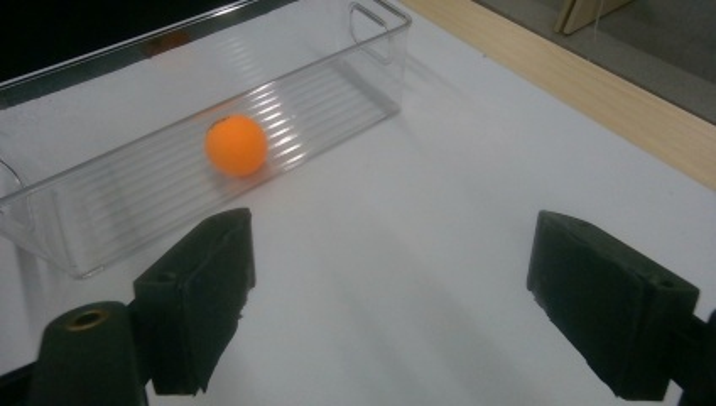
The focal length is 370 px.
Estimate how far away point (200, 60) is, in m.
0.272
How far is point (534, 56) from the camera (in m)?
0.360
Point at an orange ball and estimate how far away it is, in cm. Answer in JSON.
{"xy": [235, 142], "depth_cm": 23.1}
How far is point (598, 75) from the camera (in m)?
0.341
